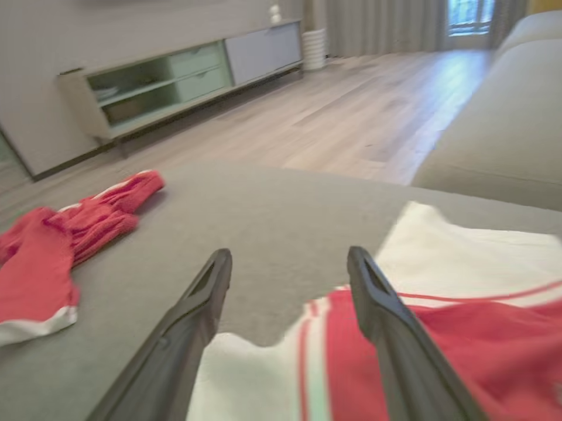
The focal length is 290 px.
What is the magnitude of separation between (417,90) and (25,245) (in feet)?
7.189

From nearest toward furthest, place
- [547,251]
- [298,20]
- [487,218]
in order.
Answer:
[547,251]
[487,218]
[298,20]

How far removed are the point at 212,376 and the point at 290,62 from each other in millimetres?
2921

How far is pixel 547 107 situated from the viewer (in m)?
0.500

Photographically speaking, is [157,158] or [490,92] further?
[157,158]

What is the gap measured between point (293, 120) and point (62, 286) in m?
1.739

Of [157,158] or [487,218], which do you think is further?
[157,158]

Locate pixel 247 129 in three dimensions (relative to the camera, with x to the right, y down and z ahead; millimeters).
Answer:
(-210, -514, 1886)

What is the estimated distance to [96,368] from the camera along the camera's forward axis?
211mm

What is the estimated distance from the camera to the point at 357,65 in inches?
117.38

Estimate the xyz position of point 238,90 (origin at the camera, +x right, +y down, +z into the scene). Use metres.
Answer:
(-0.399, -1.132, 2.816)

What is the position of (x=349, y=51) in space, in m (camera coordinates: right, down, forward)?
(0.801, -1.867, 3.497)

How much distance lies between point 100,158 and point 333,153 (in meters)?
1.563

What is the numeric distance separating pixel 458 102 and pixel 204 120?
5.562ft

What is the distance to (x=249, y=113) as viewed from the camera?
2.186 m

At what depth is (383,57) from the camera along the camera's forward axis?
10.222ft

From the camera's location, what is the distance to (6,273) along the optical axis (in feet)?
1.016

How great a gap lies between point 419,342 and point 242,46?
2529 millimetres

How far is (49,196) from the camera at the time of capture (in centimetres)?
155.7

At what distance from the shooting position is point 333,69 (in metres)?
2.983

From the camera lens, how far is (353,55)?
11.479ft

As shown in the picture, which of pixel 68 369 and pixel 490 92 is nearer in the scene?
pixel 68 369

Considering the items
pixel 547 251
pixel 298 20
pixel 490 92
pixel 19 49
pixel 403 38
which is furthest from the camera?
pixel 403 38
